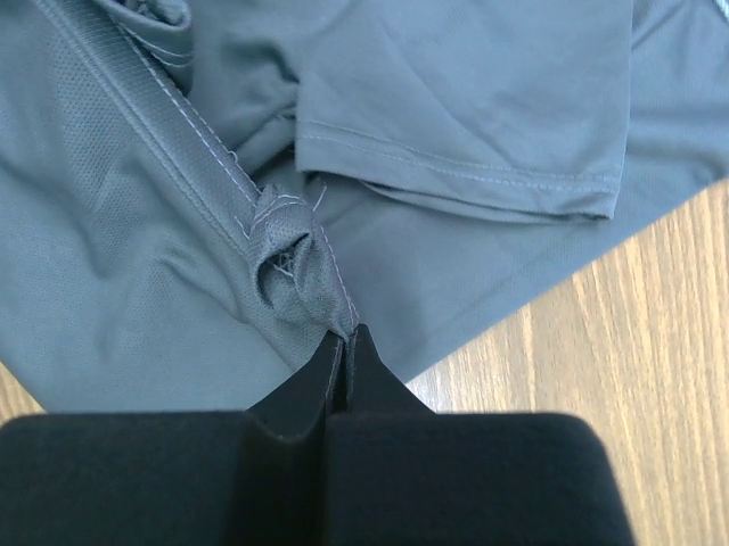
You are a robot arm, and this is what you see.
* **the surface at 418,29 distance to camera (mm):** 209
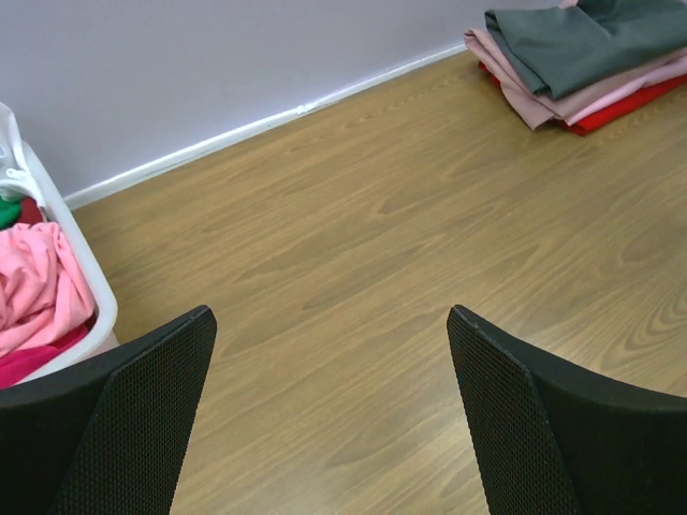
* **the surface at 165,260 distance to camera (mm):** 499
